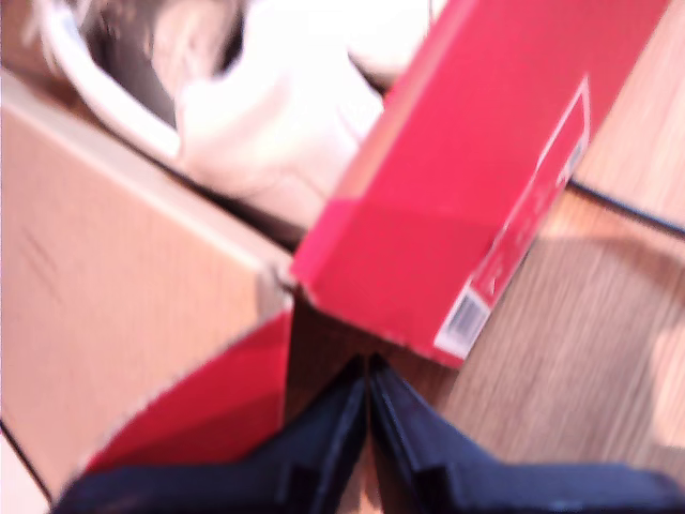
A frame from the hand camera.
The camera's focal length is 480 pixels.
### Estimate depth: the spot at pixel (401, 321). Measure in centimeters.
About 11 centimeters from the camera.

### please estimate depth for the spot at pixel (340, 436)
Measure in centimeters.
Estimated at 9 centimeters.

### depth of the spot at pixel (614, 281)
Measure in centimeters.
Somewhere near 17 centimeters.

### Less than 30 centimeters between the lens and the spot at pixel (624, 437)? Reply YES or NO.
YES

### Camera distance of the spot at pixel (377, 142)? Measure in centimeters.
It's roughly 8 centimeters from the lens.

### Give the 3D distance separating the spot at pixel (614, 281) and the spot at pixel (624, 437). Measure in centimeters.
Straight line: 5 centimeters.

